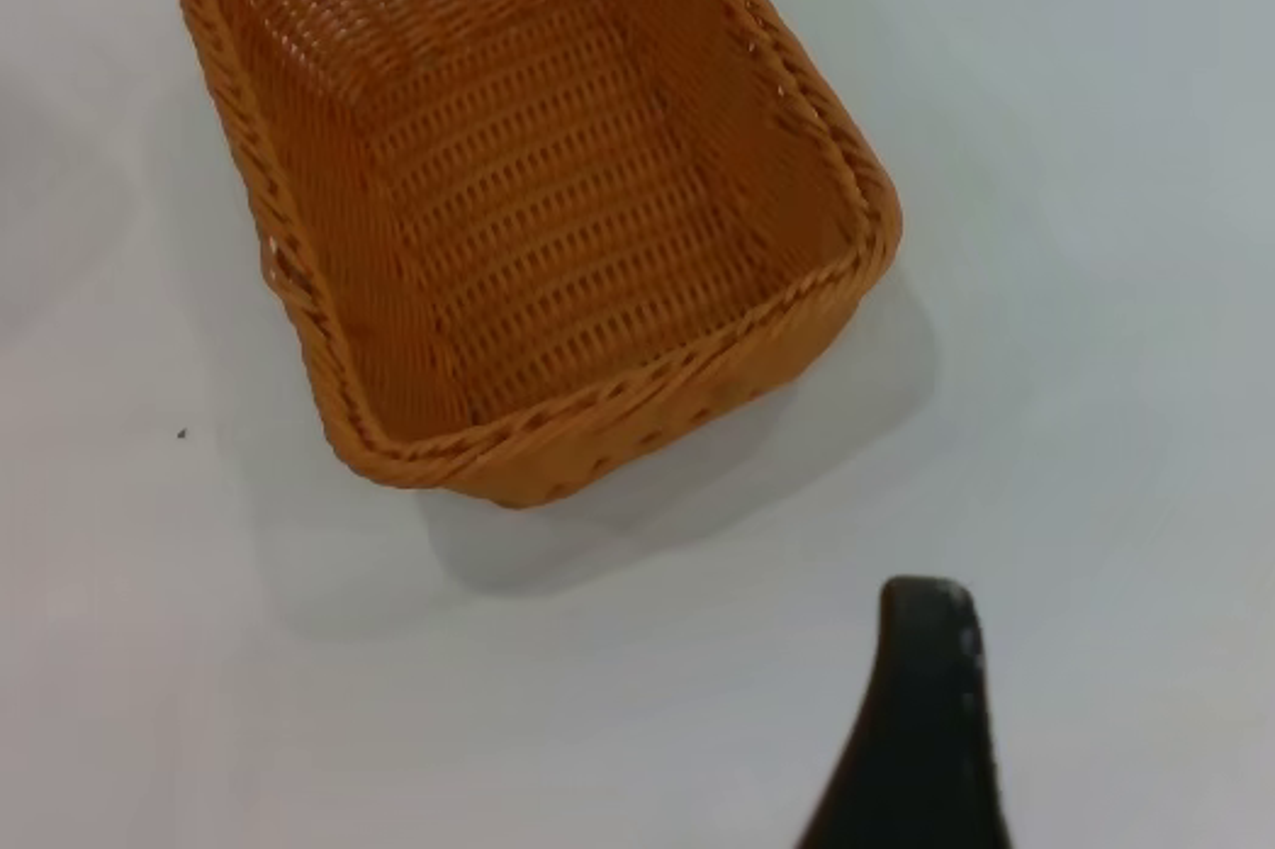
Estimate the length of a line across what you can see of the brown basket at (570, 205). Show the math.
Physical size ≈ 19.7 cm
Opposite edges: (264, 267), (767, 5)
Apparent size = √((767 − 264)² + (267 − 5)²) = 567 px
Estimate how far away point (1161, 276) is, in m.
0.557
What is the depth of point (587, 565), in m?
0.520
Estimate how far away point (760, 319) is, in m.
0.453
